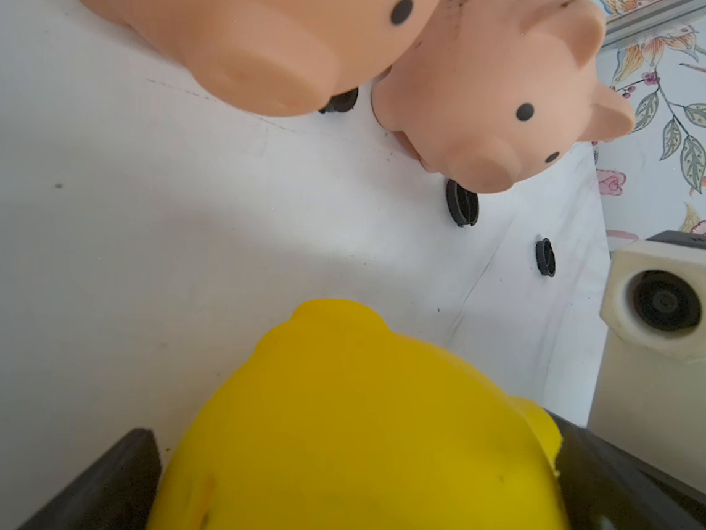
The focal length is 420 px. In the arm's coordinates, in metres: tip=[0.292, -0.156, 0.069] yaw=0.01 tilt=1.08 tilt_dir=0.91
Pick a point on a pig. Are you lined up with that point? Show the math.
Pig: pixel (491, 97)
Where the gripper would land, going straight down: (219, 427)
Error right in the image ≈ 0.075 m
Error up in the image ≈ 0.119 m
Image right, in the arm's axes = (cos(yaw), sin(yaw)) = (cos(0.01), sin(0.01)) = (1.000, 0.010)
Image up, in the arm's axes = (-sin(yaw), cos(yaw)) = (-0.010, 1.000)
Move = error right × image right + error up × image up = 0.075 × (1.000, 0.010) + 0.119 × (-0.010, 1.000) = (0.074, 0.120) m
Goal = tip + move = (0.292, -0.156) + (0.074, 0.120) = (0.366, -0.036) m
Distance to move = √(0.074² + 0.120²) = 0.141 m
Lined up (within 0.02 m)? 0.141 ≥ 0.02, so no
